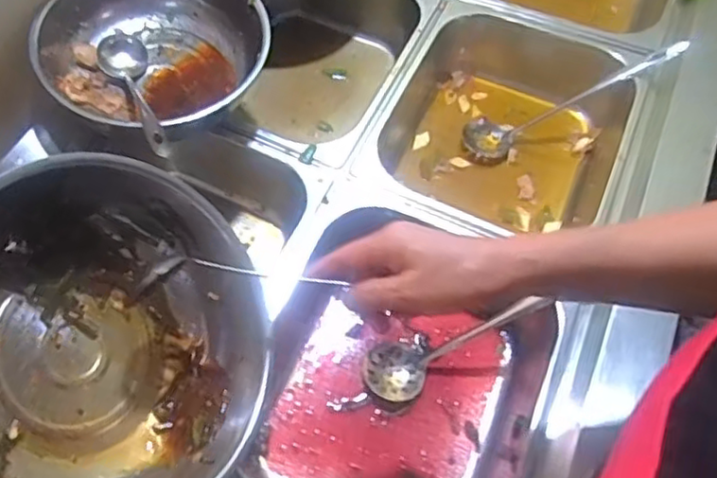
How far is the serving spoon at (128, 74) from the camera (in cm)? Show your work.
Edge pixels: (99, 42), (170, 155)
Physical size across the line of sight ≈ 14.8 cm
Size in the image = √((170 - 99)² + (155 - 42)²) = 133 px
Focal length ≈ 650 px
Distance from the camera = focal length × physical size / size in the image = 650 × 14.8 / 133 = 72.3 cm
